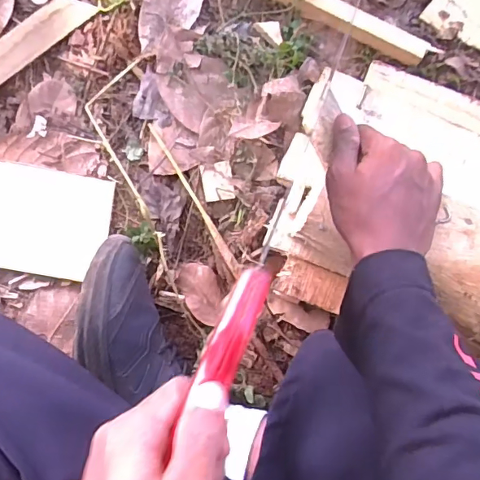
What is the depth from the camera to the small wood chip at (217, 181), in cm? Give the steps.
Edge pixels: (216, 162), (223, 200)
Actual span across the line of sight ≈ 4.1 cm
Span in the image = √((223 − 216)² + (200 − 162)²) = 39 px
Focal length ≈ 480 px
Distance from the camera = focal length × actual span / span in the image = 480 × 4.1 / 39 = 50.5 cm
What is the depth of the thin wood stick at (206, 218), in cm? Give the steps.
Edge pixels: (148, 128), (239, 274)
Actual span across the line of sight ≈ 18.1 cm
Span in the image = √((239 − 148)² + (274 − 128)²) = 172 px
Distance from the camera = focal length × actual span / span in the image = 480 × 18.1 / 172 = 50.5 cm
